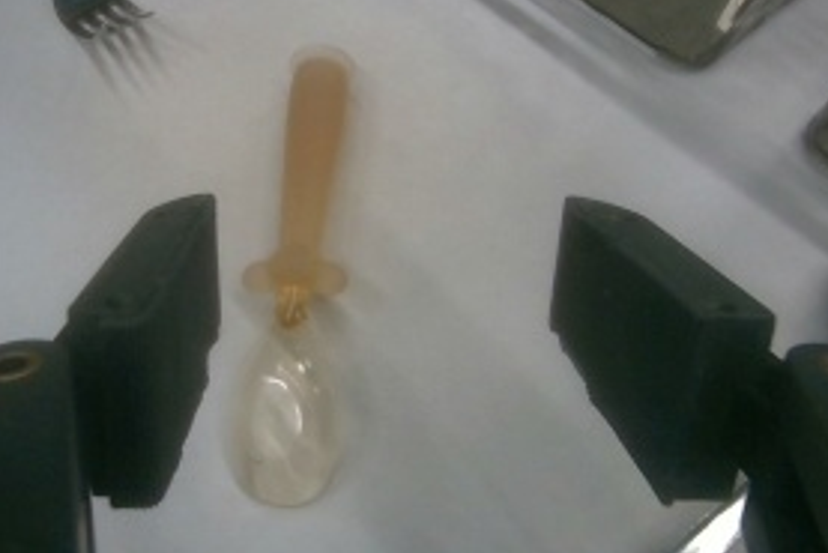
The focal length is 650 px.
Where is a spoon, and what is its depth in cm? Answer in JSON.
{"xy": [288, 449], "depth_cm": 15.9}
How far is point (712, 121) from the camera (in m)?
0.196
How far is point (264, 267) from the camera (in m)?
0.171
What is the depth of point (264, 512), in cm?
15.2
